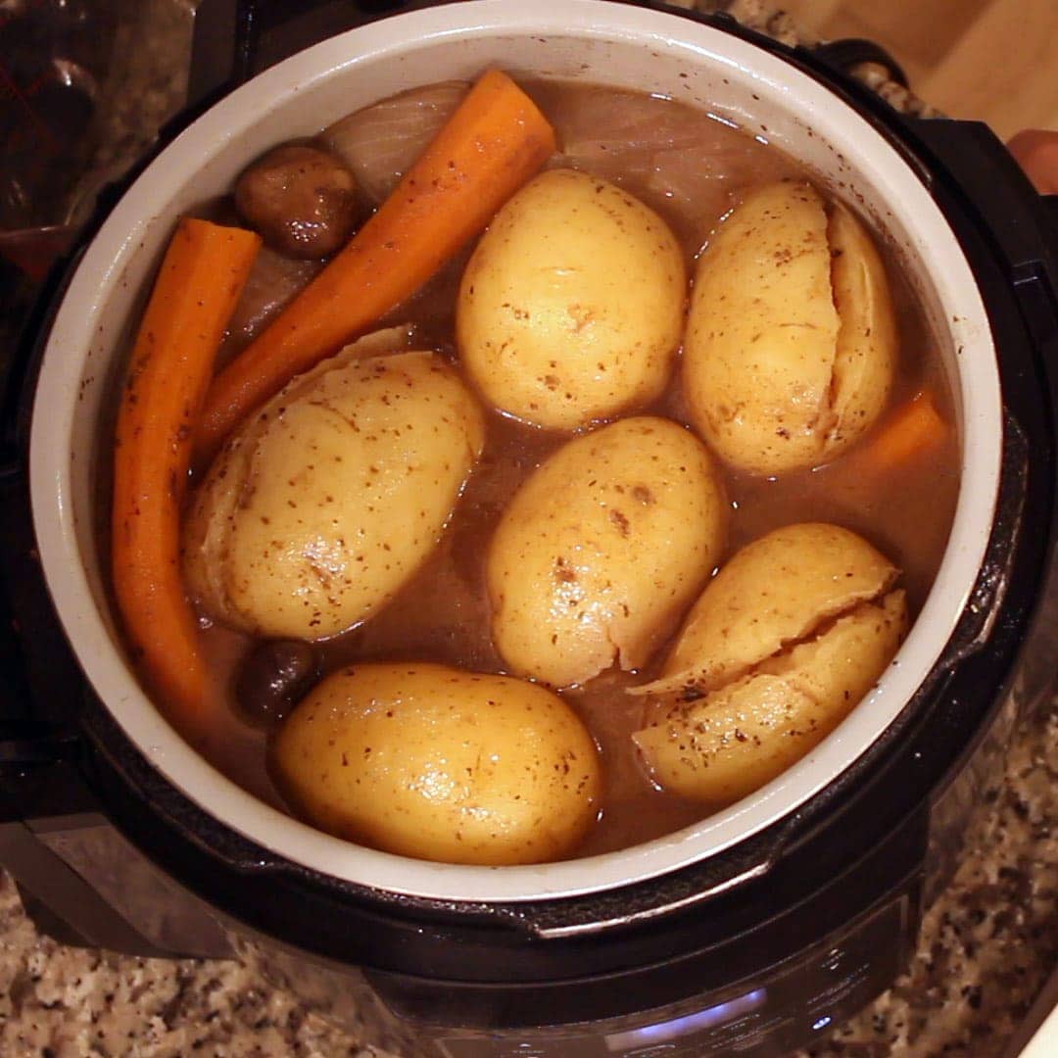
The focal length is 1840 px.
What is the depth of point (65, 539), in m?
0.435
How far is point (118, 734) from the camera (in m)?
0.418
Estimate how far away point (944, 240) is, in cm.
43.8
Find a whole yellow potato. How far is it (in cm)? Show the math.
Location: (442, 765)
Opposite edges: (277, 740), (598, 788)
Apparent size = sqrt((598 - 277)^2 + (788 - 740)^2) = 325 px
Actual size ≈ 7.7 cm
Distance from the camera = focal length * actual size / apparent size = 1840 * 7.7 / 325 = 43.6 cm
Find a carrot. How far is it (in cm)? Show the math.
Location: (167, 455)
Opposite edges: (179, 726), (187, 218)
Apparent size = sqrt((187 - 179)^2 + (726 - 218)^2) = 508 px
Actual size ≈ 12.8 cm
Distance from the camera = focal length * actual size / apparent size = 1840 * 12.8 / 508 = 46.4 cm
